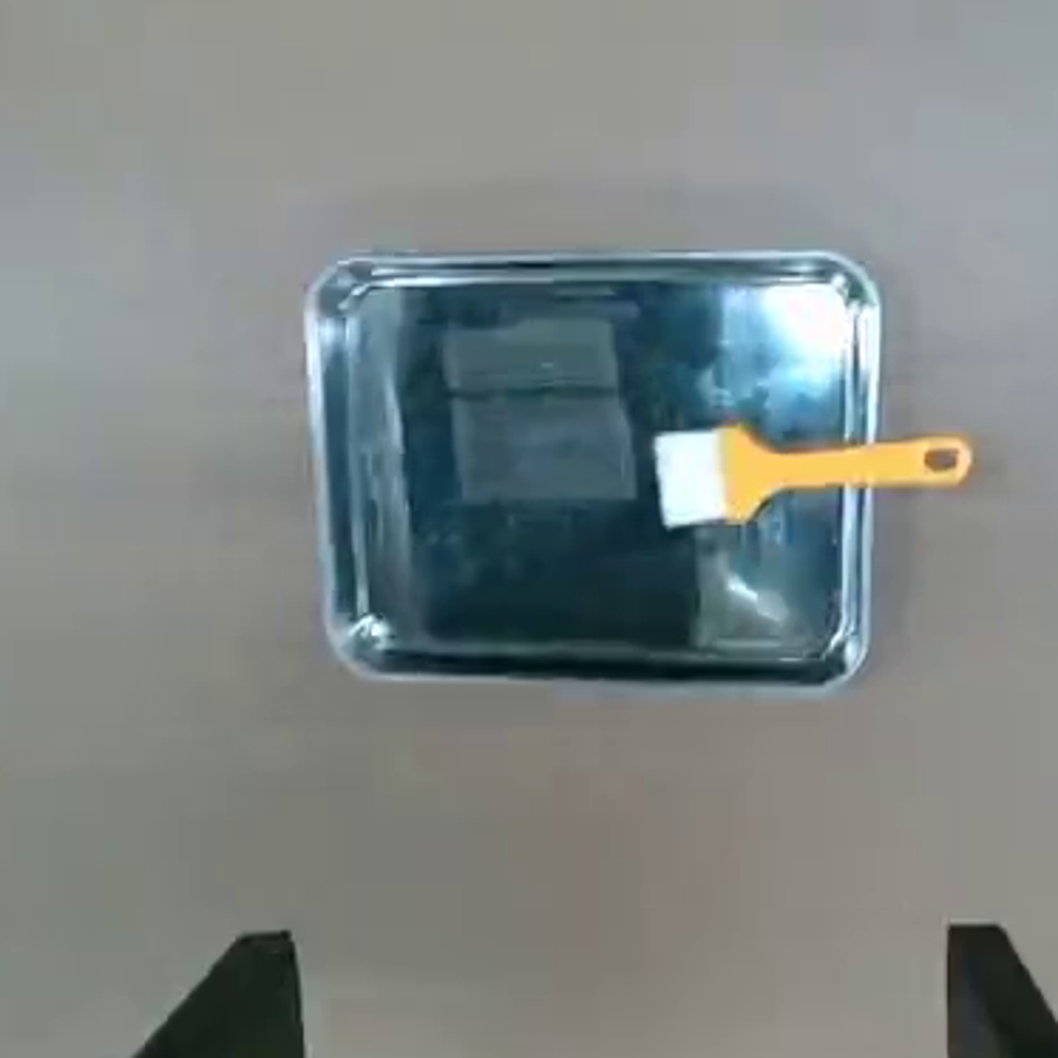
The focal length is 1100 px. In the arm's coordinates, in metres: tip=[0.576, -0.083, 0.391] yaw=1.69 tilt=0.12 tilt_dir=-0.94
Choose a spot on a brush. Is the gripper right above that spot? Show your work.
Brush: pixel (719, 475)
Going straight down, the gripper lands at: (764, 521)
Gap right in the image ≈ -0.021 m
Gap up in the image ≈ 0.023 m
Image right, in the arm's axes = (cos(yaw), sin(yaw)) = (cos(1.69), sin(1.69)) = (-0.119, 0.993)
Image up, in the arm's axes = (-sin(yaw), cos(yaw)) = (-0.993, -0.119)
Move = gap right × image right + gap up × image up = -0.021 × (-0.119, 0.993) + 0.023 × (-0.993, -0.119) = (-0.020, -0.024) m
New position = tip + move = (0.576, -0.083) + (-0.020, -0.024) = (0.556, -0.107) m
Distance to move = √((-0.020)² + (-0.024)²) = 0.031 m
Lined up (within 0.02 m)? 0.031 ≥ 0.02, so no
